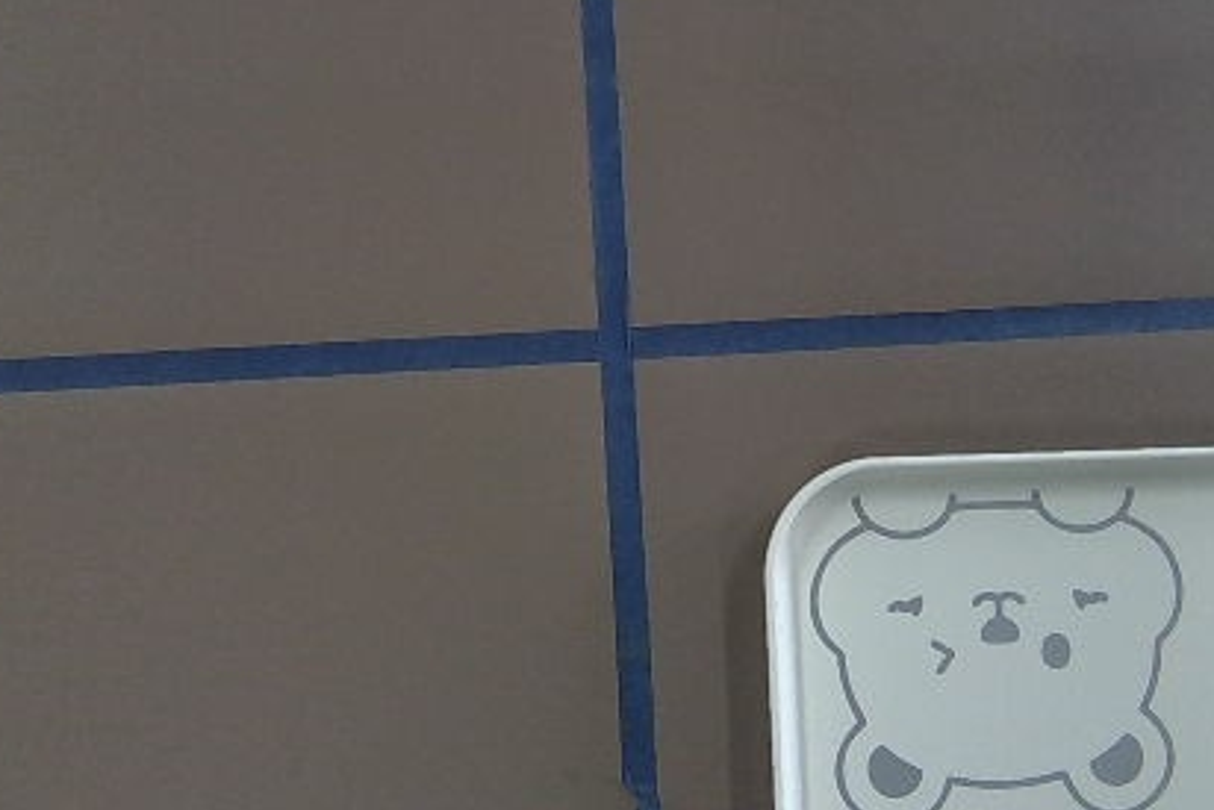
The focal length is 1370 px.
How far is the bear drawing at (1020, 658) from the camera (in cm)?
41.8
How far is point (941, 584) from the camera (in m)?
0.411
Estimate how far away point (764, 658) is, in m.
0.409
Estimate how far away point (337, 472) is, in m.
0.406
